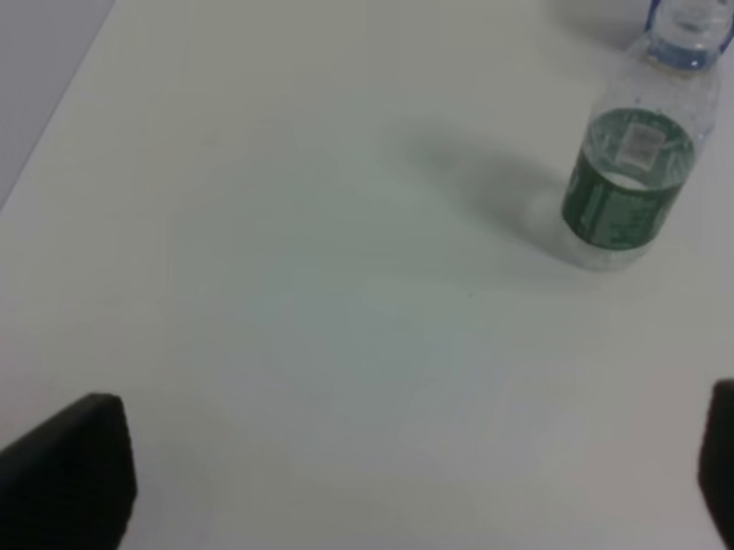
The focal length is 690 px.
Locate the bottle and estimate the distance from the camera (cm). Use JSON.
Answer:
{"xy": [629, 179], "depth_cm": 35.8}

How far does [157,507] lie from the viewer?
32.8 centimetres

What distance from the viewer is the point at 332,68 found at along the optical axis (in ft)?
1.79

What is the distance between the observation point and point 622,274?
0.42 meters

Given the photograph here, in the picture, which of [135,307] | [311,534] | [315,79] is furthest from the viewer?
[315,79]

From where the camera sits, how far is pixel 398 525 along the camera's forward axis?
1.068ft

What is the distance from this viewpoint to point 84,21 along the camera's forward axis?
543mm

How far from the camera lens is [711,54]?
32.2 centimetres

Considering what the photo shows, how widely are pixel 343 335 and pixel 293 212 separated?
0.10m

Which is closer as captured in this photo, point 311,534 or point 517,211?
point 311,534

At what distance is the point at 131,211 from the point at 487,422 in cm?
26.1

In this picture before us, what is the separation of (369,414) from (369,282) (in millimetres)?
88

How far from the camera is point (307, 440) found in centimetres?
35.1

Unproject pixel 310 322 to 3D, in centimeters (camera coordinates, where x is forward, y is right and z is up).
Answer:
(39.7, -3.6, -2.5)

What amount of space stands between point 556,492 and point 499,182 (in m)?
0.21

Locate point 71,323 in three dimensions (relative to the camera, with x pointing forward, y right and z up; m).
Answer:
(0.393, -0.169, -0.025)

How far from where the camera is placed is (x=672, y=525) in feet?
1.08

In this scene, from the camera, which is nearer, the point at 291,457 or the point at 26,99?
the point at 291,457
